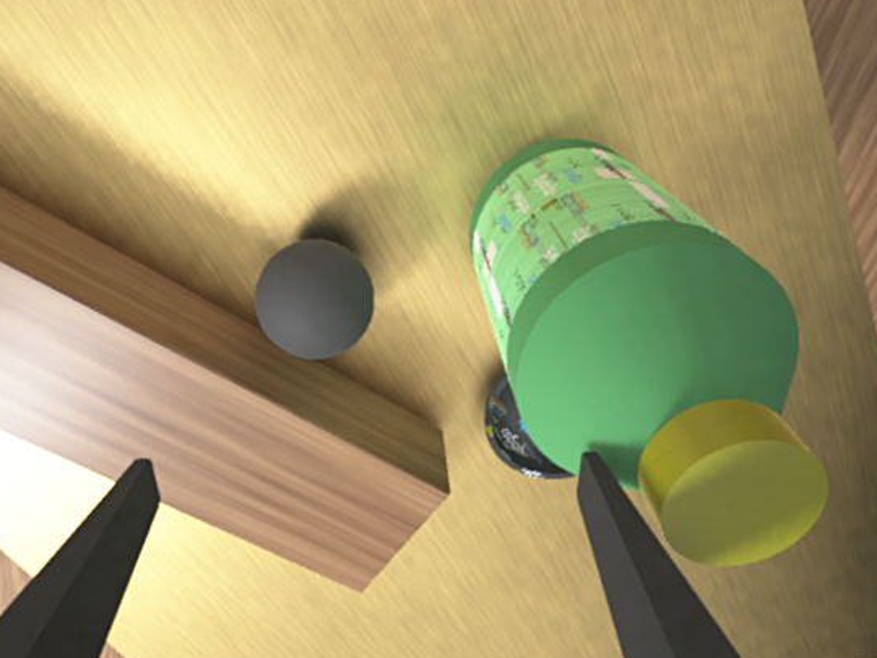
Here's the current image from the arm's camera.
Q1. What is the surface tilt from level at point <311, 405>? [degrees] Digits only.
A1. 90

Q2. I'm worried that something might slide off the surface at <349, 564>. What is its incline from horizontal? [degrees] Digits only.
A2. 0

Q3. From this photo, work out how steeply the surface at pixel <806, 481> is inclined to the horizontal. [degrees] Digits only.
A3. 0

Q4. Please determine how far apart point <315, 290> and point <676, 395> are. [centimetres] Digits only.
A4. 12.7

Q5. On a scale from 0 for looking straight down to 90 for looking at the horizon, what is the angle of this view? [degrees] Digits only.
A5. 27

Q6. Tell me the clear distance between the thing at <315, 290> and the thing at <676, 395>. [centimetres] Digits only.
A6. 3.7

